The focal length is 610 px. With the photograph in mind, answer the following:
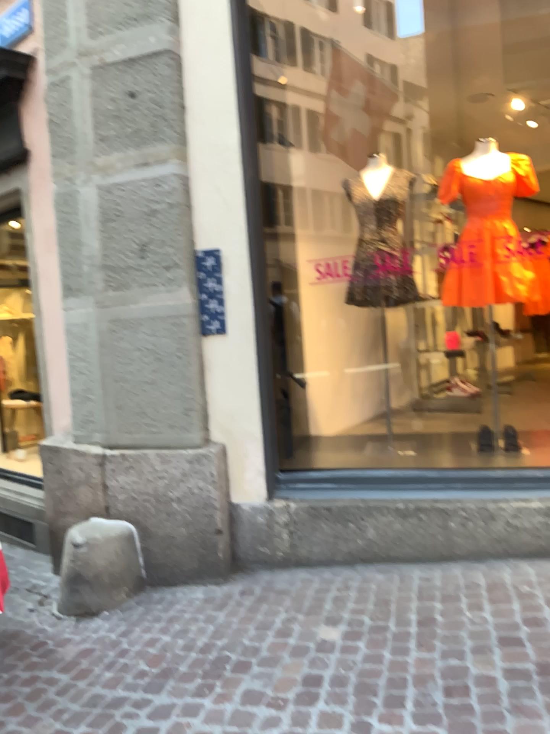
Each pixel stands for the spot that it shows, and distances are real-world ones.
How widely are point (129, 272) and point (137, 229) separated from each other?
0.76 feet

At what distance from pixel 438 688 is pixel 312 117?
365 centimetres

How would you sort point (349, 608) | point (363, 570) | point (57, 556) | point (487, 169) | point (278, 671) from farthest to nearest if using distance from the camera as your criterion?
point (57, 556), point (487, 169), point (363, 570), point (349, 608), point (278, 671)

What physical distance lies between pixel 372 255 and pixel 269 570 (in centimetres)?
184

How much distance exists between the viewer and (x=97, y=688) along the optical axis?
7.91 ft

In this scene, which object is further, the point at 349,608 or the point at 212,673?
the point at 349,608

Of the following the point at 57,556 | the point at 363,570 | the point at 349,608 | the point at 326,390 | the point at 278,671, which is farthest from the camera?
the point at 326,390

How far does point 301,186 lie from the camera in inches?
167

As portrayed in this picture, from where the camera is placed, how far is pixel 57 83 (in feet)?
11.0

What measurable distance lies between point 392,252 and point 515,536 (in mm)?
1663

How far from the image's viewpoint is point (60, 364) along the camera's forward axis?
383 centimetres

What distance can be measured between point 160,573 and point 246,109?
253 centimetres

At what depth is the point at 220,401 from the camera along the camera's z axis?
3.35m

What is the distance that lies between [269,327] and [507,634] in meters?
1.83

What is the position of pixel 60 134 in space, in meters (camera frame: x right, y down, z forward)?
(-1.18, -1.26, 3.37)

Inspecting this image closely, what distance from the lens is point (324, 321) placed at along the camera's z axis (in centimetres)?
448

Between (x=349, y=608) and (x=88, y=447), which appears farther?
(x=88, y=447)

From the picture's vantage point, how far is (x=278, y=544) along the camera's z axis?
332 cm

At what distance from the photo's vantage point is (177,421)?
3256 mm

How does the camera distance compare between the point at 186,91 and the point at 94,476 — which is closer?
the point at 186,91

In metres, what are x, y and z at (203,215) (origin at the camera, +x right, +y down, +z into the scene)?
(-0.38, -0.79, 3.23)

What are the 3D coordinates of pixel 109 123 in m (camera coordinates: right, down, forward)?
(-0.88, -1.27, 3.24)

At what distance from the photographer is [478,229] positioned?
3398 mm
